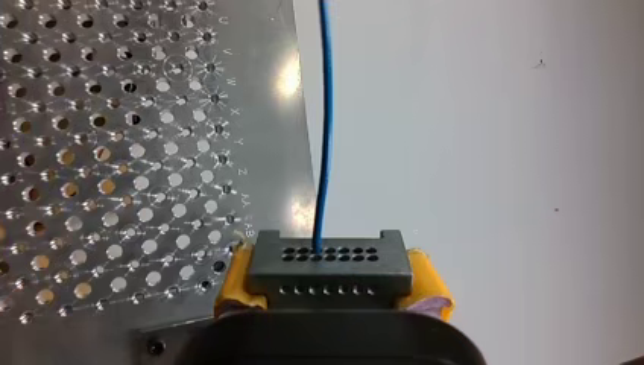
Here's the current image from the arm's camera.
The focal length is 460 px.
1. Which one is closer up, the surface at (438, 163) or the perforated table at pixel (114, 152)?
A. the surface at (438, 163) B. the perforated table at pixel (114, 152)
B
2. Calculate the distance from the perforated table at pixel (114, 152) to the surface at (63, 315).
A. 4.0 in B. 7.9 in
A
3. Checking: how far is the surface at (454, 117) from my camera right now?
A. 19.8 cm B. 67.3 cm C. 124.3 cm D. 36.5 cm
D
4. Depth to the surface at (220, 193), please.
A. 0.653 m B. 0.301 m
B
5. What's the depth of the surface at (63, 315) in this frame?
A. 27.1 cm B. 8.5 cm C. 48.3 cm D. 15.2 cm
A
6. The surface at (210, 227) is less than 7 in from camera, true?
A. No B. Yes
A
